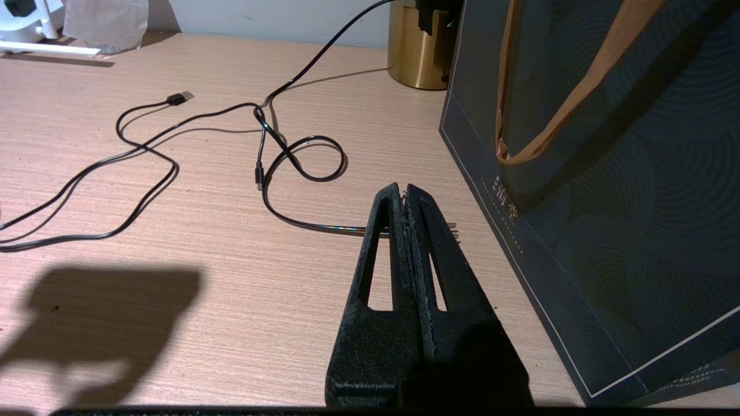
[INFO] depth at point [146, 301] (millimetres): 286
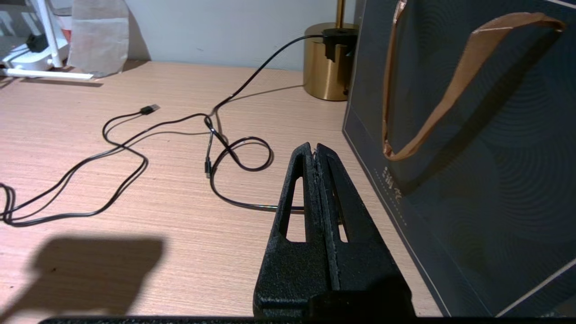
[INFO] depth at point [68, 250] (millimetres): 304
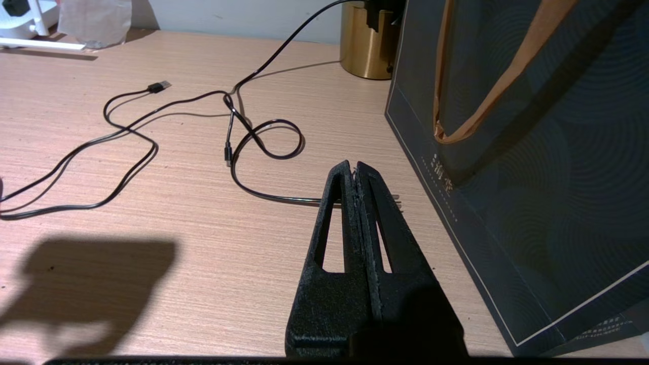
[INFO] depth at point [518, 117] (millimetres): 213
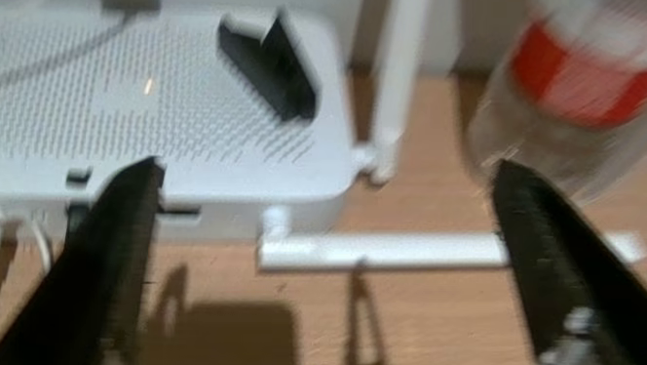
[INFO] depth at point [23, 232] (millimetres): 246
